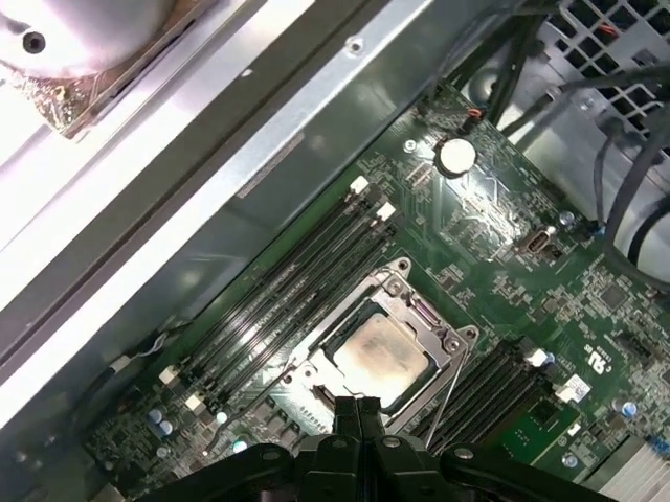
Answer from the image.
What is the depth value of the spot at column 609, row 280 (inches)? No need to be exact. 9 in.
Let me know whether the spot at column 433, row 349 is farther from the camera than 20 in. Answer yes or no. No.
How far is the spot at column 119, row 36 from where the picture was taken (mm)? 244 mm.
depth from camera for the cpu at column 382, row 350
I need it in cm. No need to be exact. 23 cm.
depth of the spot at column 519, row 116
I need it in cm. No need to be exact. 26 cm.
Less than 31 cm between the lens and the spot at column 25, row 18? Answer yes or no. Yes.
